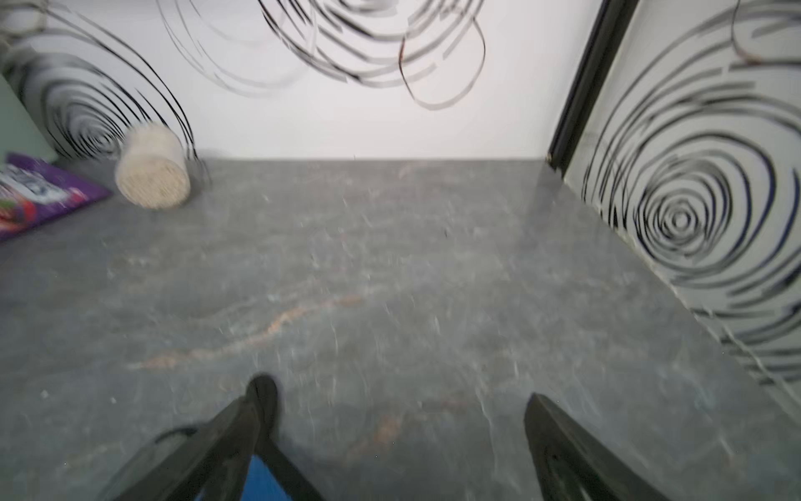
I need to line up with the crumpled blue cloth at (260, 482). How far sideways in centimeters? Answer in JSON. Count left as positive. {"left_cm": 6.8}
